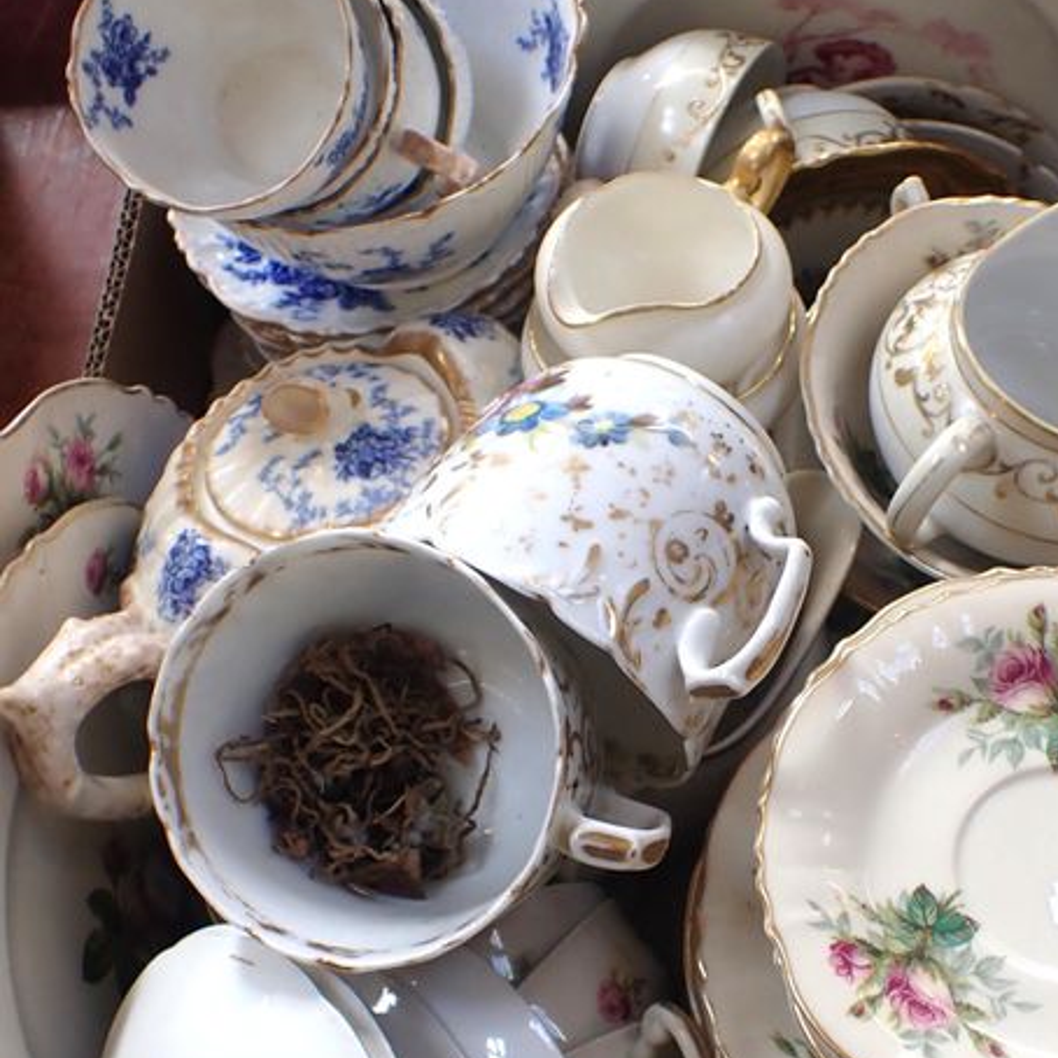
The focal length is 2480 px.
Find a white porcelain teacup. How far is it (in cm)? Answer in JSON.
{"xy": [490, 784], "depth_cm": 60.5}
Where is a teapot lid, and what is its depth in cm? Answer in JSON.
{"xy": [322, 443], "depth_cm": 63.2}
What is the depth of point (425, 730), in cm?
59.7
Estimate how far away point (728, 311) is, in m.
0.619
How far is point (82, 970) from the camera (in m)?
0.614
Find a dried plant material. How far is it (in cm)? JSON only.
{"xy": [369, 760], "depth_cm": 58.7}
